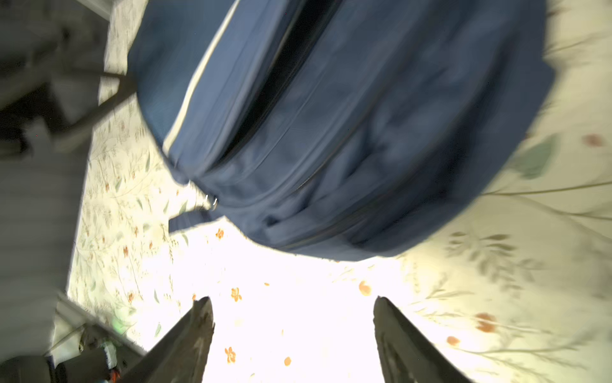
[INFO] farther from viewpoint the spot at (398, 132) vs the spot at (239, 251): the spot at (239, 251)
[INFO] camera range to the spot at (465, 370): 5.9 inches
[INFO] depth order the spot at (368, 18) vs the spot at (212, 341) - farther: the spot at (368, 18)
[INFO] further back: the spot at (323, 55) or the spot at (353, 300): the spot at (353, 300)
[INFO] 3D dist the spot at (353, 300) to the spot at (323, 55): 7.2 inches
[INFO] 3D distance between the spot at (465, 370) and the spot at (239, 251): 8.8 inches
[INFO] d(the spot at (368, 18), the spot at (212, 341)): 6.1 inches
